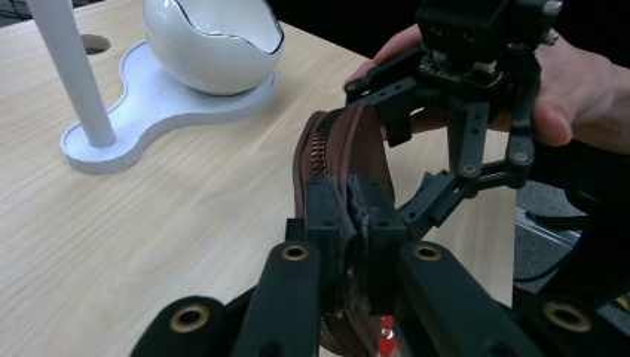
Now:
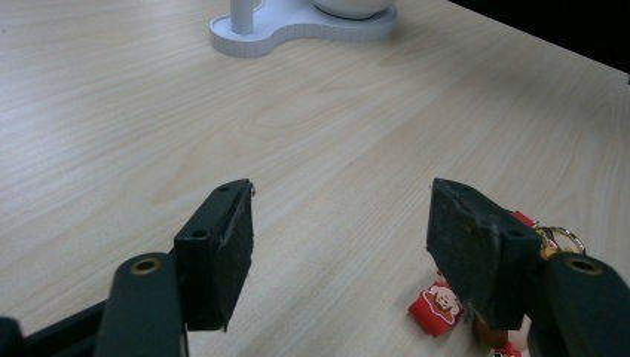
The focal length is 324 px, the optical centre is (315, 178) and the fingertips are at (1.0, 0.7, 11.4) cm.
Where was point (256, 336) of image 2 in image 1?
out of view
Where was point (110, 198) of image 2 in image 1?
out of view
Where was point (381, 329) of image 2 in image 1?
out of view
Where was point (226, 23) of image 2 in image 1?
[81, 133]
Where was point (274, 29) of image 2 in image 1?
[140, 132]
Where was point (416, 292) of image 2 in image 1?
out of view
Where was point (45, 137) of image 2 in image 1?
out of view
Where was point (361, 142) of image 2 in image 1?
[244, 264]
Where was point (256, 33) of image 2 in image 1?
[119, 142]
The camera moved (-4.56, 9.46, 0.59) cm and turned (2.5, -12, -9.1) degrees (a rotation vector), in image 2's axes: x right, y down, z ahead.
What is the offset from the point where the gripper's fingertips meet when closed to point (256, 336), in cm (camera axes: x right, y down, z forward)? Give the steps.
In image 1: out of view, so can't triangulate
Depth ≈ 13.5 cm
Right of the camera = (x - centre x) · depth / focal length = (256 - 315) · 13.5 / 324 = -2.5 cm
Down from the camera = (y - centre y) · depth / focal length = (336 - 178) · 13.5 / 324 = 6.6 cm
Offset = (right, down, depth) - fingertips = (-2.5, 6.6, 13.5) - (1.0, 0.7, 11.4) = (-3.5, 5.9, 2.1) cm
Would the fingertips close on that exact spot? no
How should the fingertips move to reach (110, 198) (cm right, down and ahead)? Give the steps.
In image 1: out of view, so can't triangulate
Depth ≈ 17.0 cm
Right of the camera = (x - centre x) · depth / focal length = (110 - 315) · 17.0 / 324 = -10.8 cm
Down from the camera = (y - centre y) · depth / focal length = (198 - 178) · 17.0 / 324 = 1.0 cm
Offset = (right, down, depth) - fingertips = (-10.8, 1.0, 17.0) - (1.0, 0.7, 11.4) = (-11.8, 0.3, 5.6) cm
Would the fingertips close on that exact spot? no
